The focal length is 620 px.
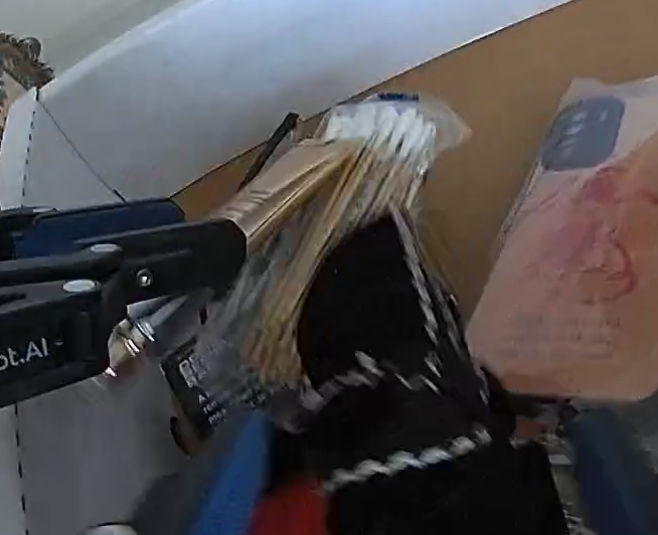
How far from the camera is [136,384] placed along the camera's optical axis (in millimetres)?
232

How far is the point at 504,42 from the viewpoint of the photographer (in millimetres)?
309

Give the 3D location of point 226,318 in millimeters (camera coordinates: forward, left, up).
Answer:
(207, 35, -17)

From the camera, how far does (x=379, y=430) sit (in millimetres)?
106

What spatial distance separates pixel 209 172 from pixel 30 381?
0.237m

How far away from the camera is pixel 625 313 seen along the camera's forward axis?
16.1 cm

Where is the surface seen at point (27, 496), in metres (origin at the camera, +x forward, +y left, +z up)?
(0.139, 0.080, -0.058)

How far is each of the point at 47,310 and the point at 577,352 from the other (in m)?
0.136

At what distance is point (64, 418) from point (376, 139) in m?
0.146

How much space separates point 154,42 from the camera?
265 millimetres

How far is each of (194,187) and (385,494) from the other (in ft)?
0.834

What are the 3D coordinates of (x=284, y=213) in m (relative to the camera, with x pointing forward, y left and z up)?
(0.214, 0.016, 0.018)

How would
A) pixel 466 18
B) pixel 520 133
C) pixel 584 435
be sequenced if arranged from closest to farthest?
pixel 584 435, pixel 520 133, pixel 466 18

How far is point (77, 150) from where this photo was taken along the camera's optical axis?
289 millimetres

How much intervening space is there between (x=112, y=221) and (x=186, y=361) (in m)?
0.062

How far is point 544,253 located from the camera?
197 millimetres

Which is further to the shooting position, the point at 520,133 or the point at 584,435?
the point at 520,133

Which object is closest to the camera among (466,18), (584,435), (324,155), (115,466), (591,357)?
(584,435)

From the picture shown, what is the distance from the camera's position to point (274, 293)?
0.654ft

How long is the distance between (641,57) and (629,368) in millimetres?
197

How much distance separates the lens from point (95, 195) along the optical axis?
0.288m

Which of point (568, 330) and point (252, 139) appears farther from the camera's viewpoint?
point (252, 139)

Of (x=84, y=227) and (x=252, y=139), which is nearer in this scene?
(x=84, y=227)
